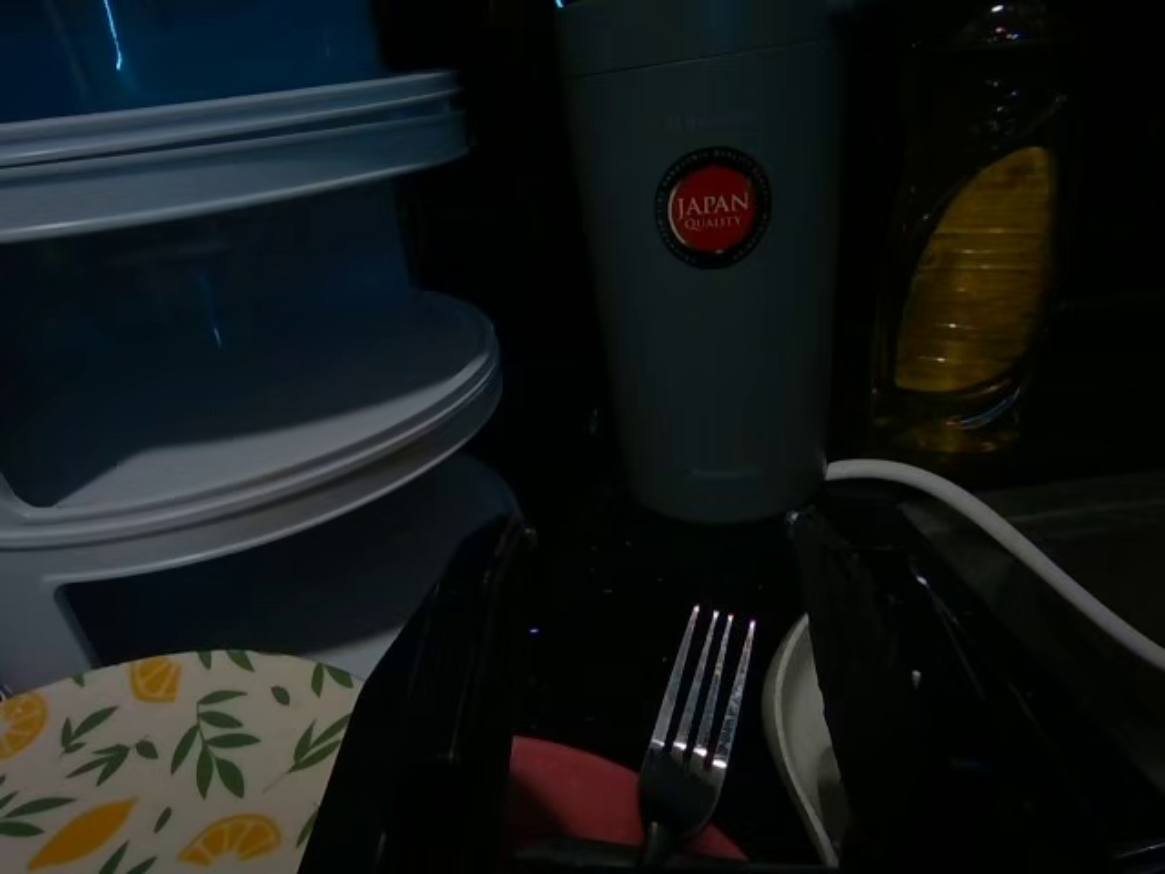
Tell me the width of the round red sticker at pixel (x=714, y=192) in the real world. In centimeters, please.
4.3 centimeters

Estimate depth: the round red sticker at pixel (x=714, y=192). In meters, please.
0.282 meters

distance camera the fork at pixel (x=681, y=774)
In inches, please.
8.4 inches

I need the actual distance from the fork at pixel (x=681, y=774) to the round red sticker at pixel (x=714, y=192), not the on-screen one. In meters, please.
0.204 meters

